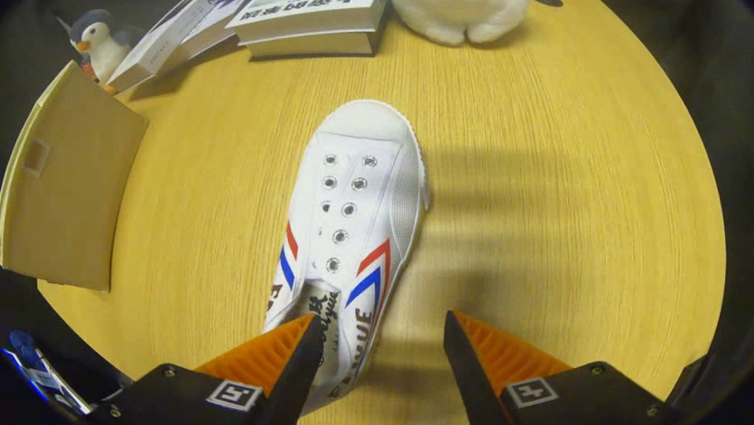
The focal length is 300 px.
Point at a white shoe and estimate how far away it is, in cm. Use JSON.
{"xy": [349, 226], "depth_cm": 16.9}
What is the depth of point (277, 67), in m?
0.301
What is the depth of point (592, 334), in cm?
16.7
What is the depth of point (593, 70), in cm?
24.6
